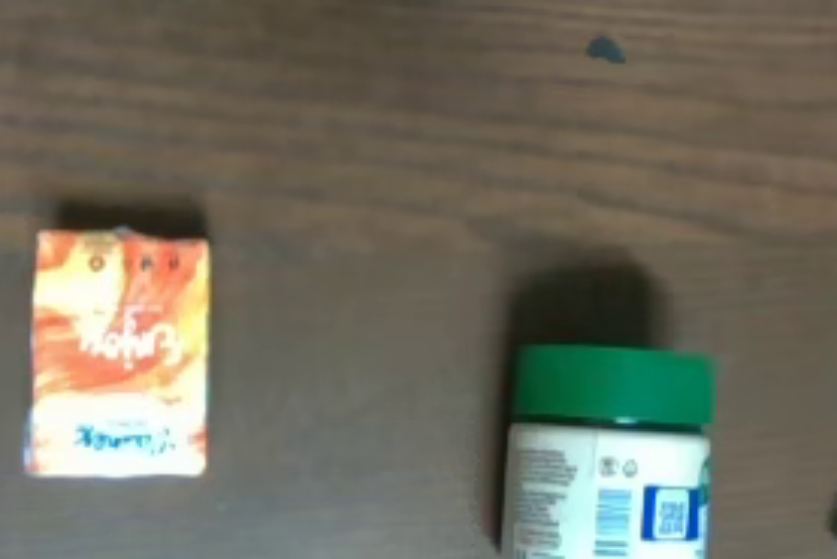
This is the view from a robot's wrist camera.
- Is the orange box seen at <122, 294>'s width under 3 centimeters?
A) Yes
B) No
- B
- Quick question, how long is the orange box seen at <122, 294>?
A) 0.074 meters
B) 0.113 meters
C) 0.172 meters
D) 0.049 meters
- A
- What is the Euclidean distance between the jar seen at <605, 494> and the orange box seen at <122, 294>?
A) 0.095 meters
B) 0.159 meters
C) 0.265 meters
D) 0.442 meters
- B
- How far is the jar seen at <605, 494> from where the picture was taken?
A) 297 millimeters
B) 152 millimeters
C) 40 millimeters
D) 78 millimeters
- A
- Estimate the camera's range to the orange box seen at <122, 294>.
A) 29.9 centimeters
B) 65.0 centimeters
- A
